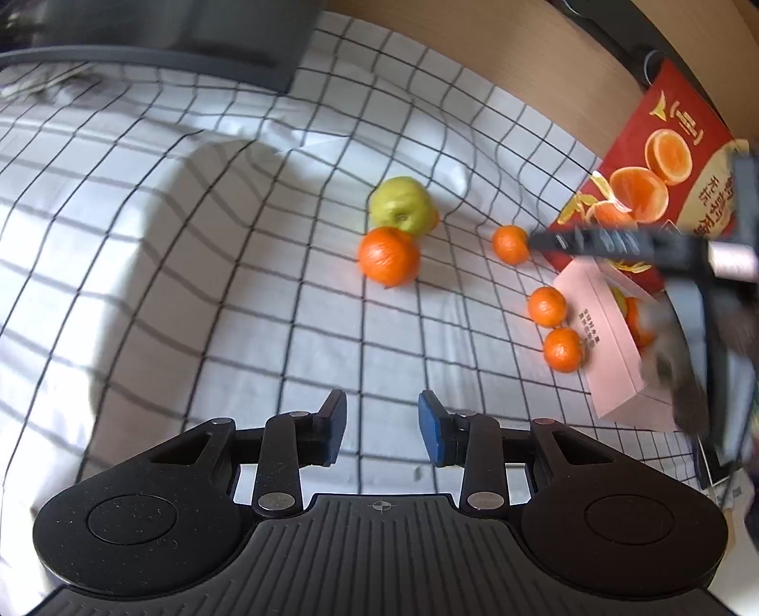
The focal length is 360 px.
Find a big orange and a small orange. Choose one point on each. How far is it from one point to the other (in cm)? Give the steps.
Big orange: pixel (389, 256), depth ~ 24.8 cm
Small orange: pixel (510, 244), depth ~ 37.1 cm
Gap across the image ~ 14.2 cm
Depth gap = 37.1 - 24.8 = 12.3 cm
Total distance = sqrt(gap across the image**2 + depth gap**2) = sqrt(14.2**2 + 12.3**2) = 18.8 cm
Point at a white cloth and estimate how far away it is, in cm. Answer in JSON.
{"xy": [265, 303], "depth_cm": 22.0}
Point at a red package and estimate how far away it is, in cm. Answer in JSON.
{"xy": [664, 157], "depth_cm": 30.4}
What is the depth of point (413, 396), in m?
0.224
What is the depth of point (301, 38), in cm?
20.6
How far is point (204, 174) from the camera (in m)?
0.220
